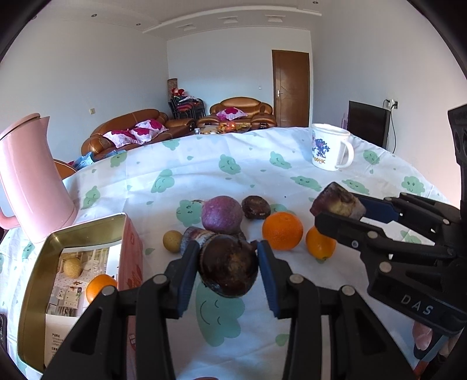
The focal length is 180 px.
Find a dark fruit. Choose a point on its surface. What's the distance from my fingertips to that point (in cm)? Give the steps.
Where the fingertips would meet: at (228, 246), depth ≈ 13.1 cm
Dark fruit: at (255, 207), depth ≈ 23.2 cm
Forward = object depth - fingertip depth = 23.2 - 13.1 = 10.1 cm
Right of the fingertips ≈ 3.6 cm
Down from the fingertips ≈ -2.5 cm
Straight-line distance = √(forward² + right² + down²) = √(10.1² + 3.6² + (-2.5)²) = 11.0 cm
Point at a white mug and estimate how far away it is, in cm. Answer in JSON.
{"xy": [329, 145], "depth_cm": 33.4}
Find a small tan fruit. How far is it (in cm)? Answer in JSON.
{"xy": [172, 238], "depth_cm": 19.2}
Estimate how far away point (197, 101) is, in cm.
371.0
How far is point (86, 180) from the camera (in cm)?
31.7
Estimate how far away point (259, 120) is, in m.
3.09
